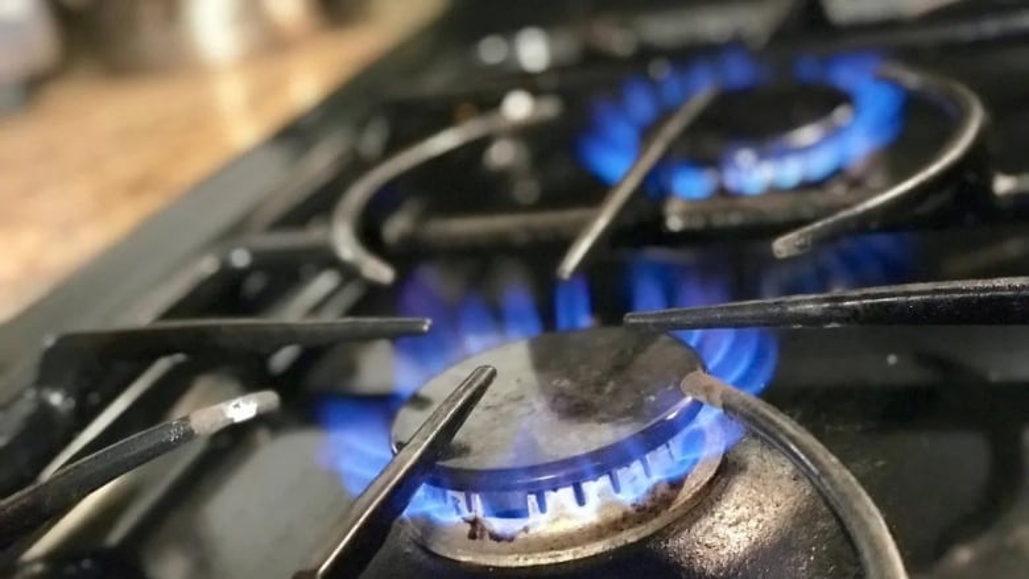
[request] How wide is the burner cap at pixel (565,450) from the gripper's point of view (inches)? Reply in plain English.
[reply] The physical width of the burner cap at pixel (565,450) comes out to 2.9 inches.
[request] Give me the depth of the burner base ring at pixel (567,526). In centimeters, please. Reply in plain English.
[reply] The range from the camera to the burner base ring at pixel (567,526) is 41.6 centimeters.
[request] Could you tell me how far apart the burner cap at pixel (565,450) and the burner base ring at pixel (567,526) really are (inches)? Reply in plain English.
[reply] The real-world distance between the burner cap at pixel (565,450) and the burner base ring at pixel (567,526) is approximately 0.7 inches.
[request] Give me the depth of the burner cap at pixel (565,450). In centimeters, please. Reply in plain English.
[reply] Along the camera's viewing axis, the burner cap at pixel (565,450) is 41.4 centimeters out.
